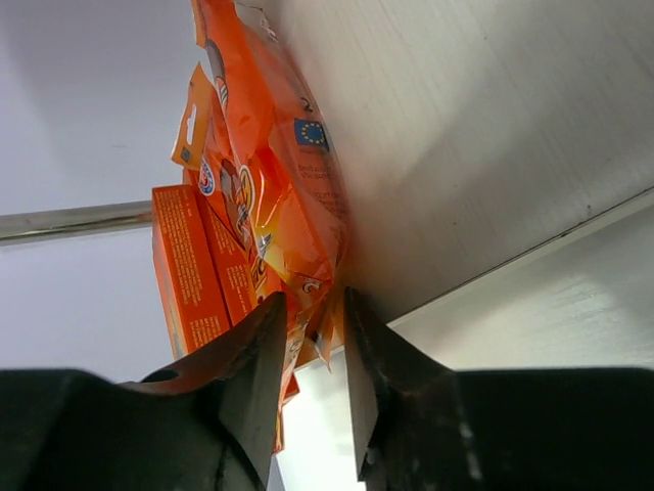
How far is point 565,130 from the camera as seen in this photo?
2.83 inches

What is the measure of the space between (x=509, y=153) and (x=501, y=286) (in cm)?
10.0

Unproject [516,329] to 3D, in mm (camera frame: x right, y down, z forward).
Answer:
(77, 34, 166)

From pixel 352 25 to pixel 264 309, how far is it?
92 millimetres

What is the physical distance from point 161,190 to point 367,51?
0.176m

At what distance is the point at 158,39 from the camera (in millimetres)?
340

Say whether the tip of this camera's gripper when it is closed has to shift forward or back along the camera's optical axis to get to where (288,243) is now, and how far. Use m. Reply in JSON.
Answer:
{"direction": "back", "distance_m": 0.020}

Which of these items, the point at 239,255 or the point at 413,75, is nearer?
the point at 413,75

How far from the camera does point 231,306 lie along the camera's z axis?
0.226 meters

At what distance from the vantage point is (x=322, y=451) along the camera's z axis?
1.259 ft

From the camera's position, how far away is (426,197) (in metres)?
0.107

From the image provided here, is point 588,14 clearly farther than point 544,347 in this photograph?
No

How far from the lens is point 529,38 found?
7.5 cm

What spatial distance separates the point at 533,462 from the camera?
3.0 centimetres

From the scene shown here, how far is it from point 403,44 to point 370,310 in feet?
0.242

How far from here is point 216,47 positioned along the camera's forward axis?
5.76 inches

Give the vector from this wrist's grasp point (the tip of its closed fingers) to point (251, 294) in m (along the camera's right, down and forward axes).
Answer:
(-0.037, 0.006, 0.072)

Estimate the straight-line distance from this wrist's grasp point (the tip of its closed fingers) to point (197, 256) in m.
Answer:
0.113

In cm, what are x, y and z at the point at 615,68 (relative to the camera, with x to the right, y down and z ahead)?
(4.6, -2.9, 6.3)

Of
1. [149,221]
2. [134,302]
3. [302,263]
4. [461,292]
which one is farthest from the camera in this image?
[134,302]

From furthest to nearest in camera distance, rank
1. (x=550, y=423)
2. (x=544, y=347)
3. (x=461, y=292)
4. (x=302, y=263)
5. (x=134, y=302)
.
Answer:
1. (x=134, y=302)
2. (x=544, y=347)
3. (x=302, y=263)
4. (x=461, y=292)
5. (x=550, y=423)

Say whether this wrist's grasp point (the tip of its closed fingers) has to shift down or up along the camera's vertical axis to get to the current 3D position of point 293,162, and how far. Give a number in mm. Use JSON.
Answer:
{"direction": "up", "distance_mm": 47}

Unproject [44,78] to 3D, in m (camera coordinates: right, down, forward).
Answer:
(-0.242, -0.144, 0.339)

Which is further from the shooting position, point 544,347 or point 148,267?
point 148,267

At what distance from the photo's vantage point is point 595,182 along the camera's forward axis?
0.069m

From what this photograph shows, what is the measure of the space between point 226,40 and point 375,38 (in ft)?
0.196

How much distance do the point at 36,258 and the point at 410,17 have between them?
63.1 cm
